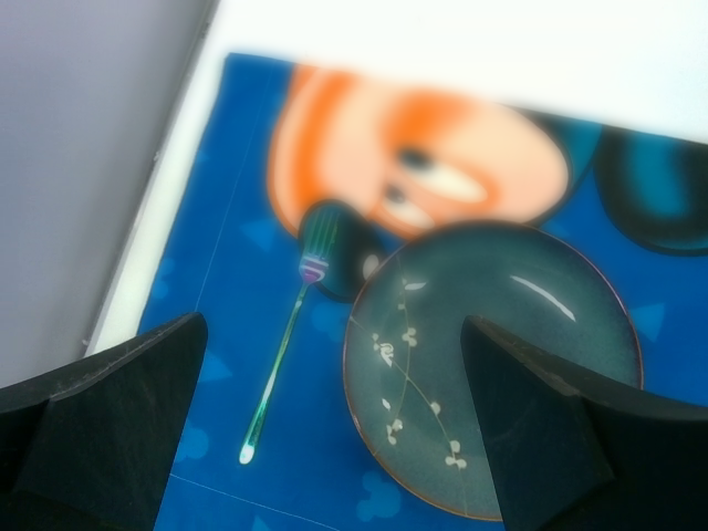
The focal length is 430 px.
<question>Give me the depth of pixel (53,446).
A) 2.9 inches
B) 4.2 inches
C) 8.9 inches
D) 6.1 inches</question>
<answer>A</answer>
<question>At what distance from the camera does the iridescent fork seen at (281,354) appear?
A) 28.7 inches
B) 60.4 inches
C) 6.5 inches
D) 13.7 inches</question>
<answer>D</answer>
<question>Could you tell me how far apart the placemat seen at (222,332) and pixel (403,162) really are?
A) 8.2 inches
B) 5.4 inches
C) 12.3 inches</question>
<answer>A</answer>
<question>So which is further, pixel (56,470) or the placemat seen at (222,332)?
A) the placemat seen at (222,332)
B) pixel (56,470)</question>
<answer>A</answer>
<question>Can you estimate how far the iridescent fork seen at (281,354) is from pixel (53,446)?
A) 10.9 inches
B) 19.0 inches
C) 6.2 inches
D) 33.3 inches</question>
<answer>A</answer>
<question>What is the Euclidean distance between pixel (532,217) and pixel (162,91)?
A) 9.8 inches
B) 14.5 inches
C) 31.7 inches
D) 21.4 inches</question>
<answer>B</answer>
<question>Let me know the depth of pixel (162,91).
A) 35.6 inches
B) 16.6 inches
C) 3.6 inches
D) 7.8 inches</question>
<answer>B</answer>
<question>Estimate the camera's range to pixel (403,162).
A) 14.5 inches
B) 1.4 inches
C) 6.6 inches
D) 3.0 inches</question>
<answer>A</answer>
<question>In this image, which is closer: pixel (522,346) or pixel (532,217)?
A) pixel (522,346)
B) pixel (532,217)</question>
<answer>A</answer>
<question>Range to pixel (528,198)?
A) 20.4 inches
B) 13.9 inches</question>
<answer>B</answer>
